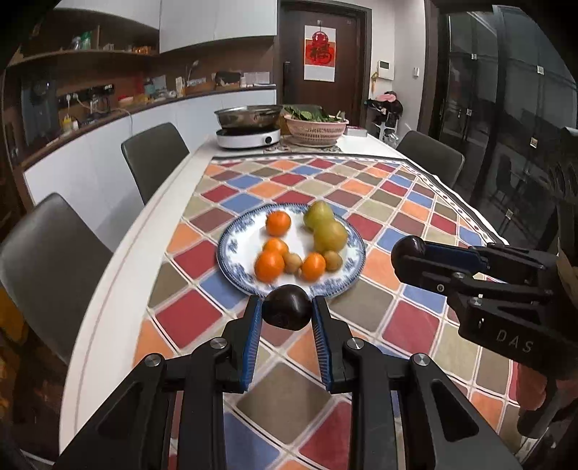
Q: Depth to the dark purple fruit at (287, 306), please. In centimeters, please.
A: The camera sees the dark purple fruit at (287, 306) at a depth of 11.2 cm.
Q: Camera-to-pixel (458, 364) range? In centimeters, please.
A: Looking through the camera, pixel (458, 364) is about 17.8 cm away.
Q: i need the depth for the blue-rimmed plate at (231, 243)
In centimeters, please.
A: The picture puts the blue-rimmed plate at (231, 243) at a depth of 32.7 cm.
